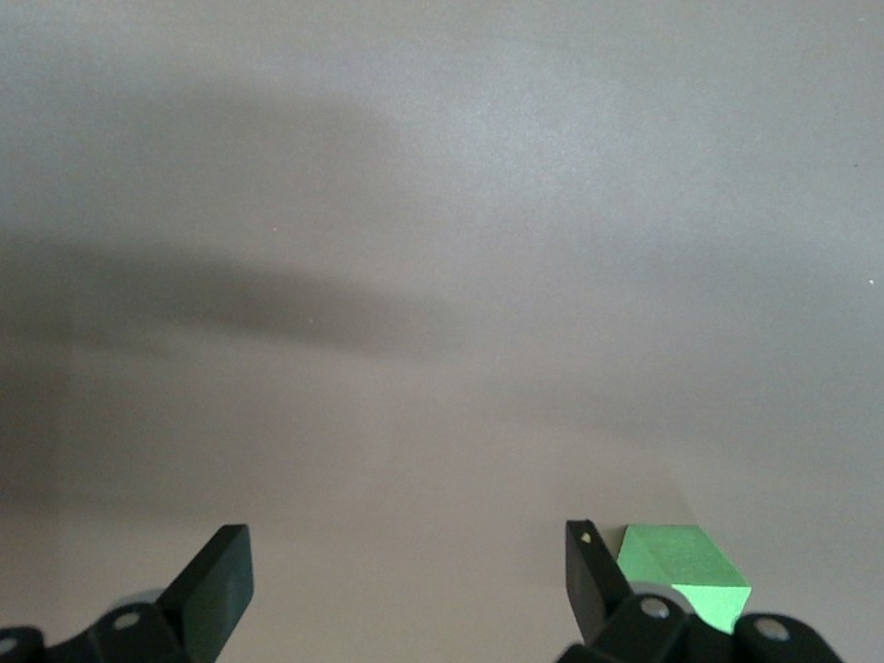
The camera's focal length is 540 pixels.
the green cube at (683, 565) lateral displacement from the gripper axis: 17.5 cm to the right.
range to the green cube at (683, 565): 36.1 cm.
Vertical direction from the tool axis to the green cube at (683, 565) in wrist view: Down.
